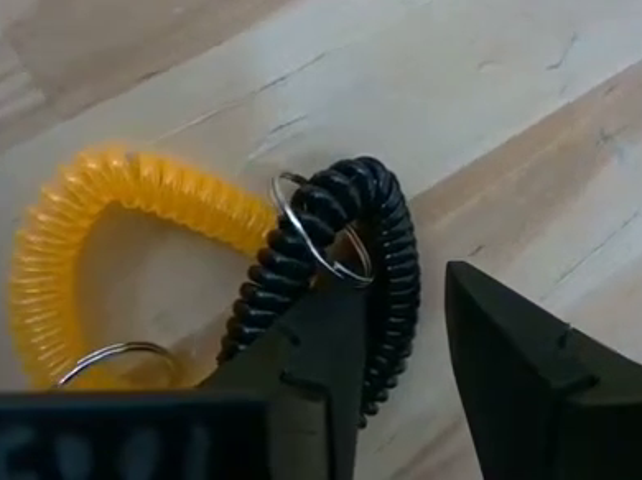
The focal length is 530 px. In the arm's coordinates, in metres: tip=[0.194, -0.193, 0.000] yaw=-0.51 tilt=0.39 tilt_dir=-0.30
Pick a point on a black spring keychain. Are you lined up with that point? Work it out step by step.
Black spring keychain: pixel (387, 244)
Spot straight below the gripper: (407, 282)
Offset right in the image: about -0.008 m
Offset up in the image: about 0.013 m
Image right, in the arm's axes = (cos(yaw), sin(yaw)) = (cos(-0.51), sin(-0.51)) = (0.873, -0.488)
Image up, in the arm's axes = (-sin(yaw), cos(yaw)) = (0.488, 0.873)
Move = offset right * image right + offset up * image up = -0.008 * (0.873, -0.488) + 0.013 * (0.488, 0.873) = (-0.001, 0.015) m
Goal = tip + move = (0.194, -0.193) + (-0.001, 0.015) = (0.193, -0.178) m
Distance to move = sqrt((-0.001)^2 + 0.015^2) = 0.015 m
Lined up (within 0.02 m)? 0.015 < 0.02, so yes
